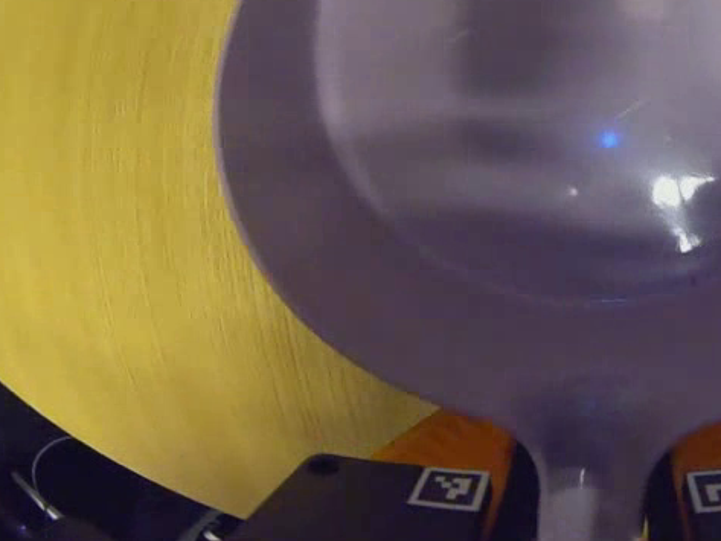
Query: How far is the dustpan @ (590, 140) from me, looking through this camera?
Result: 121 mm
Query: how far apart pixel (654, 183) and the dustpan @ (590, 140)
Result: 24 mm
Query: what is distance of pixel (345, 134) to the camera
Result: 154 mm
Query: is pixel (654, 183) closer than 70 mm to the camera
True or false?
Result: False
Query: how far away is pixel (511, 508) from the camera in this shot
Result: 83 mm
Query: Tell me the distance from the viewpoint to pixel (389, 86).
Result: 144 mm
Query: From where this photo was taken, how far away is pixel (636, 133)?
Result: 114 mm
Query: Find the depth of pixel (689, 148).
Result: 108 mm
